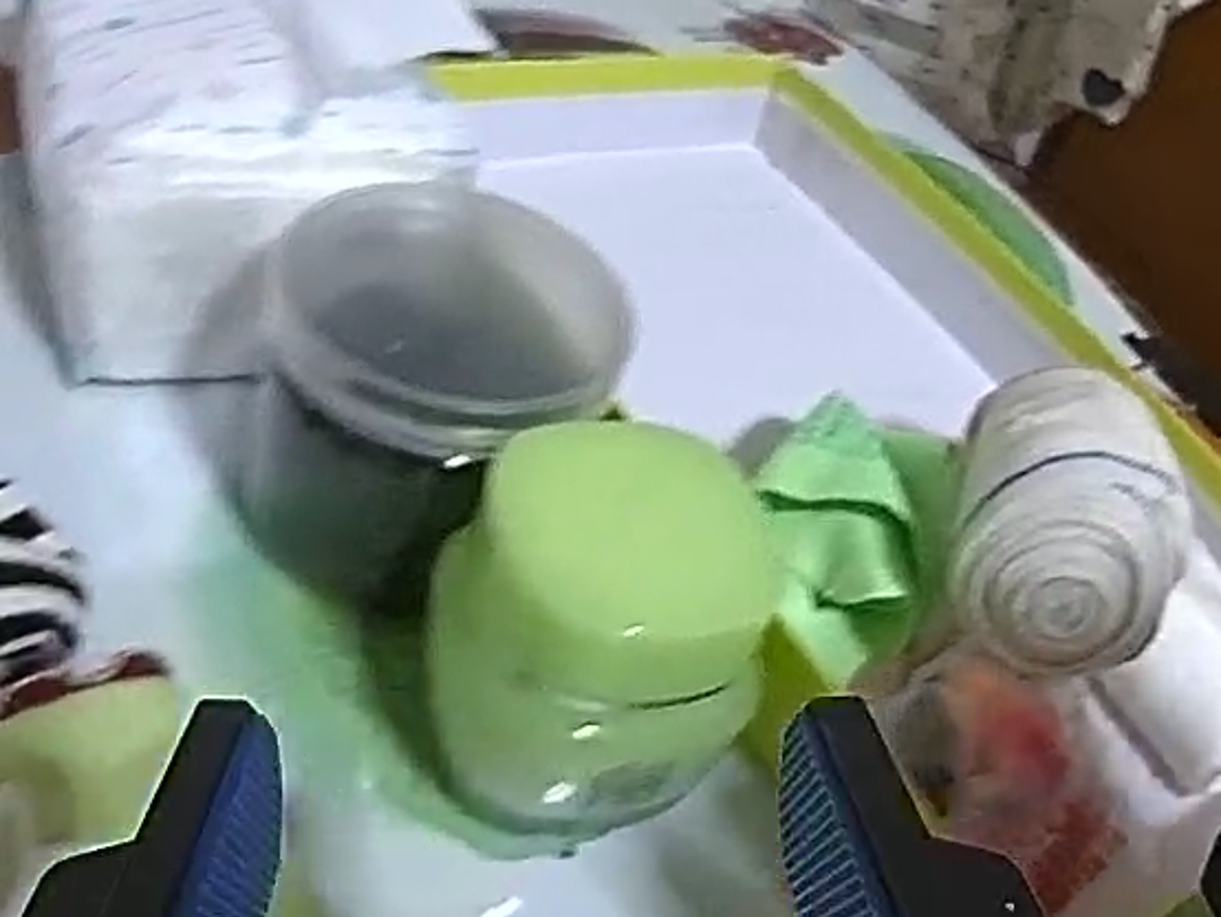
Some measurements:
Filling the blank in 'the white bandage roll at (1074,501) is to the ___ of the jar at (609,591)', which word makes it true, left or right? right
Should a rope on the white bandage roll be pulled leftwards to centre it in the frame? yes
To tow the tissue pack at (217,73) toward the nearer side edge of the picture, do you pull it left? yes
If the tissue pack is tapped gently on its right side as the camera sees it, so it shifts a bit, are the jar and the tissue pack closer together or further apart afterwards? further apart
